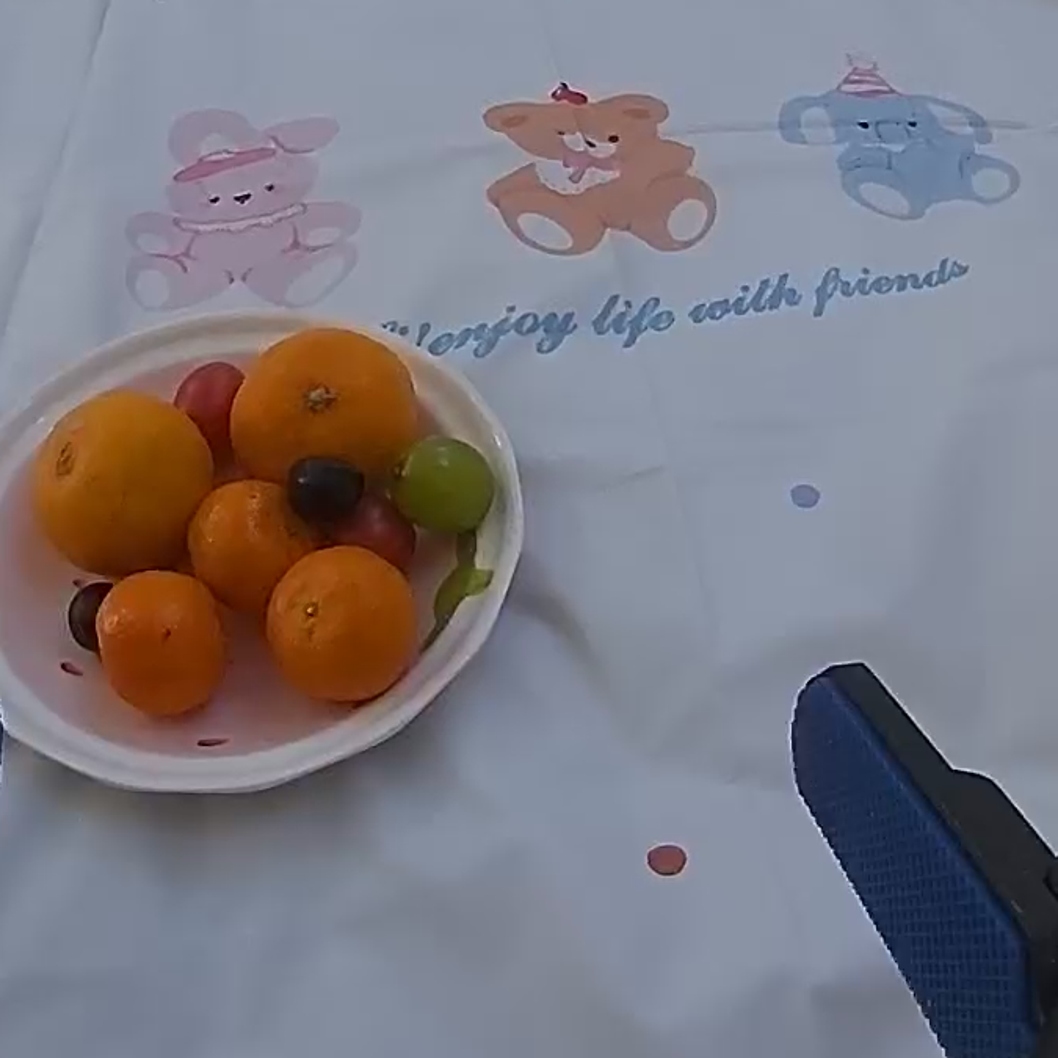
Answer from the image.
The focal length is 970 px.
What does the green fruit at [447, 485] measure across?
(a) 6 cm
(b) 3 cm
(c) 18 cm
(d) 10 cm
(b)

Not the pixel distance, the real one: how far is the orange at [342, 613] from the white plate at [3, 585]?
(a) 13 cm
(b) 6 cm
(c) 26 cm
(a)

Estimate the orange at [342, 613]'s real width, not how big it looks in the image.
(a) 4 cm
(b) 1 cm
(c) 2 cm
(a)

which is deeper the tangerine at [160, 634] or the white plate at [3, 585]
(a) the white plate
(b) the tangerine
(a)

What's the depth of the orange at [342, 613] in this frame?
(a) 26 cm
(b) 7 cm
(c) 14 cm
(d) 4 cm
(a)

